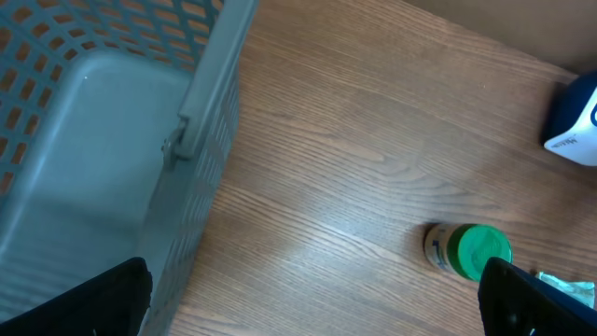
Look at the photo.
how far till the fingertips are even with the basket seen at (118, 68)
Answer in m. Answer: That'd be 0.369 m.
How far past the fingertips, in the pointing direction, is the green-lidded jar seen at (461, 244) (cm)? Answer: Around 15.7 cm to go.
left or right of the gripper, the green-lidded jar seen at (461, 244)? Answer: Right.
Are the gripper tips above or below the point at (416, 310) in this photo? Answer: The gripper tips appear above the point at (416, 310) in the photo.
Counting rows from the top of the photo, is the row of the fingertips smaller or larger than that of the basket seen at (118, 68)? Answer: The row number is larger for the fingertips.
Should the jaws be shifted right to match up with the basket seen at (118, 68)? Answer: no
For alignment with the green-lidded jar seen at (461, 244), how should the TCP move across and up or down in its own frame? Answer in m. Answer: You'd move 0.155 m right and 0.120 m down.
